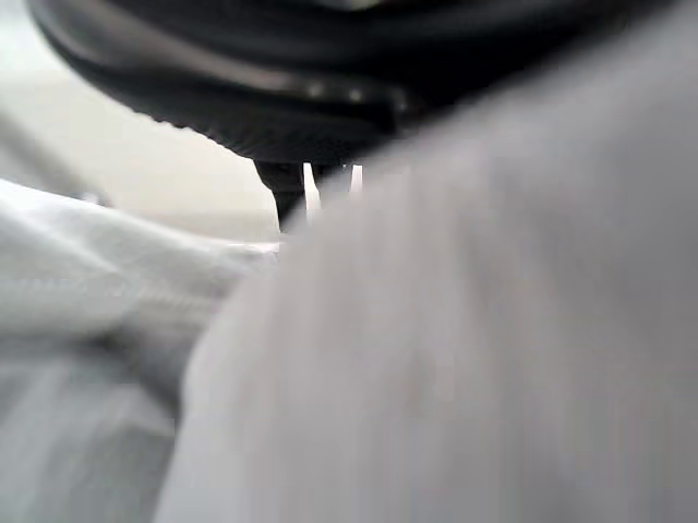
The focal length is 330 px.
### What depth would a depth sensor at the camera report for point (157, 80)? Use centimeters. A rough figure will do. Tell me briefly.
From where the picture was taken, point (157, 80) is about 5 cm away.

### Okay, point (639, 466) versus point (444, 312): which one's closer to the camera? Tell me briefly.
Of point (639, 466) and point (444, 312), nearest the camera position is point (639, 466).

### Can you see whether point (602, 400) or point (299, 149) is farther from the camera? Tell me briefly.
Depth comparison of point (602, 400) and point (299, 149): the farther is point (299, 149).

### Quick sanity check: point (181, 96) more than 2.5 cm out from the camera?
yep

